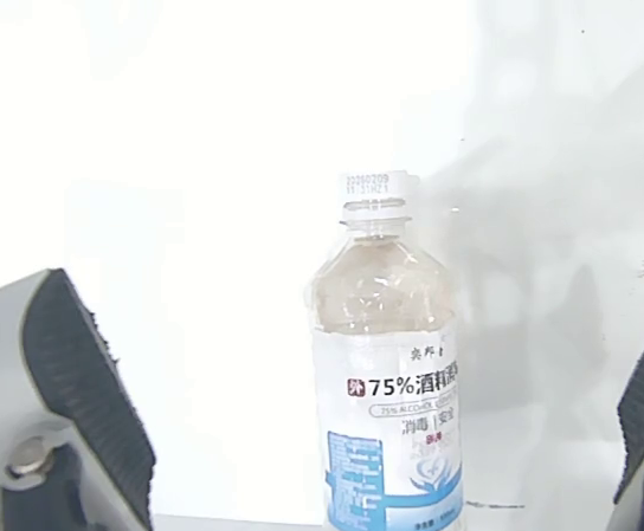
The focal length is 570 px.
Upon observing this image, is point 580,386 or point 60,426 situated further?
point 580,386

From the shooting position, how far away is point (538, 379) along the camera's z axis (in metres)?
0.279

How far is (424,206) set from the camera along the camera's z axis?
27.3 centimetres

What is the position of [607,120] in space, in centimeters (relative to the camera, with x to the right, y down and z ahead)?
(13.3, -6.8, 25.5)

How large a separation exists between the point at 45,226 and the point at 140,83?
89mm

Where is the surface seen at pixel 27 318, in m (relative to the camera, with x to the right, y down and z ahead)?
(-0.051, 0.009, 0.100)

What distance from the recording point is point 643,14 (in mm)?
245

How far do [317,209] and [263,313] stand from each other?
6.0cm

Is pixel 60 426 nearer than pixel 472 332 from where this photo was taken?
Yes

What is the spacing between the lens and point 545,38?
25.3 cm

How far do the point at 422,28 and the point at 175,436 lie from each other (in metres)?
0.244

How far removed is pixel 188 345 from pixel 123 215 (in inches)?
2.91

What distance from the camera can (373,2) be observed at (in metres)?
0.261

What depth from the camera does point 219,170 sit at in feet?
0.928

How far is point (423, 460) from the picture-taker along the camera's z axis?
215mm

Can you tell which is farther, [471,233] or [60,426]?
[471,233]

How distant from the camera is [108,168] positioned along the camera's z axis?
0.290 meters
